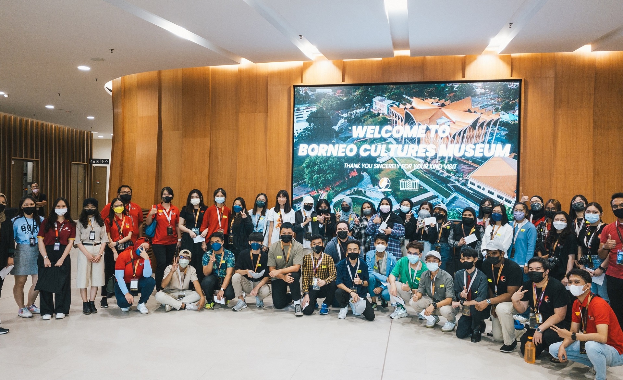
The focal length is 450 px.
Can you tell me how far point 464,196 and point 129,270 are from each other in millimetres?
5426

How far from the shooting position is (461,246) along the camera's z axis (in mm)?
6316

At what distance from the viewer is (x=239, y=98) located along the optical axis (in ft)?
28.5

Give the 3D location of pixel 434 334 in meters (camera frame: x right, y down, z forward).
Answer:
(1.44, 1.69, 5.24)

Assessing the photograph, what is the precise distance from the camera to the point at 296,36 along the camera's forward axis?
7078mm

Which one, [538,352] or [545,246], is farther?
[545,246]

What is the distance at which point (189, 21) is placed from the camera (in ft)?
20.4

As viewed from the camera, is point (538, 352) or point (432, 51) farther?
point (432, 51)

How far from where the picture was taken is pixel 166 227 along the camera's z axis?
6859mm

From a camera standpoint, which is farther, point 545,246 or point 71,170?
point 71,170

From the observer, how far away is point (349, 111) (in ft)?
26.8

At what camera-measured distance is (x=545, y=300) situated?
4.41 metres

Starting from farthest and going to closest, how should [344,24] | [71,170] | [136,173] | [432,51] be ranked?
[71,170] > [136,173] > [432,51] > [344,24]

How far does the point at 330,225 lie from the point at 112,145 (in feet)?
18.2

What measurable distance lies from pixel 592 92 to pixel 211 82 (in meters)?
6.81

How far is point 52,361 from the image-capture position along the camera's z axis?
13.8 ft

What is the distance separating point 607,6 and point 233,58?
569cm

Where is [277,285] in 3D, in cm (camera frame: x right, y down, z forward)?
(-48, 133, 628)

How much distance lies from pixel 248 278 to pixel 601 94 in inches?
256

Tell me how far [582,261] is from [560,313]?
1285 millimetres

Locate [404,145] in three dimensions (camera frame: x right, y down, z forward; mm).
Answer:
(1659, -788, 7965)

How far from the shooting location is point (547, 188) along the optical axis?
7492mm

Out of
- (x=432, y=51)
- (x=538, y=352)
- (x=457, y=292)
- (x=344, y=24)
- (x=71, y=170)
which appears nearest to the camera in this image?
(x=538, y=352)
